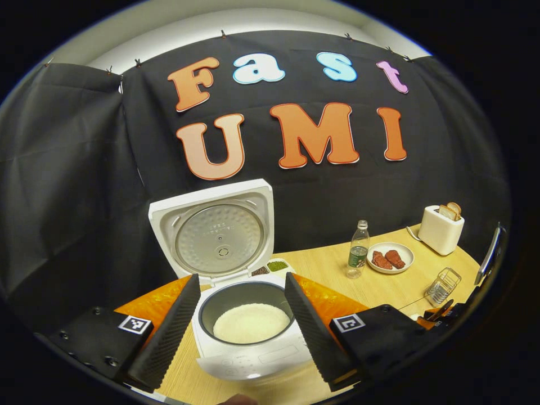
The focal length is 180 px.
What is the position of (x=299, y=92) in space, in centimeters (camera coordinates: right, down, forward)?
(14.2, -50.4, 60.0)

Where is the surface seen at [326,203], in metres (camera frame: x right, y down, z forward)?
(0.242, 0.006, 0.741)

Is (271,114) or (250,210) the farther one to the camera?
(271,114)

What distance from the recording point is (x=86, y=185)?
1.331ft

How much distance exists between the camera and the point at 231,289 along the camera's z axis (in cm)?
36.7

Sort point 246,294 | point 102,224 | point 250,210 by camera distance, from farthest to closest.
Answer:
1. point 102,224
2. point 246,294
3. point 250,210

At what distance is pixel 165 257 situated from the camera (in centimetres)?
87.5

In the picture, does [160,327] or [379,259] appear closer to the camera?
[160,327]

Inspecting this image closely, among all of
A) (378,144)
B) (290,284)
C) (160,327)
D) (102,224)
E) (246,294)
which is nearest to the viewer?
(160,327)

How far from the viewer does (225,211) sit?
12.36 inches

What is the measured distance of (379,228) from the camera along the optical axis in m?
0.73

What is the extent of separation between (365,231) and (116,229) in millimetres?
939

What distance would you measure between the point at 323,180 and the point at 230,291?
572 millimetres

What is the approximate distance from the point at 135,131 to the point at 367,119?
1.13m

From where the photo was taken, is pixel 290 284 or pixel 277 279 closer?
pixel 290 284

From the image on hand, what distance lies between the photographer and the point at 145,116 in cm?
68.8

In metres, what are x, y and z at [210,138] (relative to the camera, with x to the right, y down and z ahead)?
(-0.251, -0.322, 0.704)

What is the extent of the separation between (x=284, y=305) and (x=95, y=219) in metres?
0.74

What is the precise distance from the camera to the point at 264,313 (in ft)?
1.19

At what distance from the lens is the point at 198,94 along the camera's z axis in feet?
2.09

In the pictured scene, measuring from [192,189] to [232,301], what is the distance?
2.108 feet

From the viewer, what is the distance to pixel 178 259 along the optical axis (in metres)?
0.31

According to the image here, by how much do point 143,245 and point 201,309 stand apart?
0.64 meters
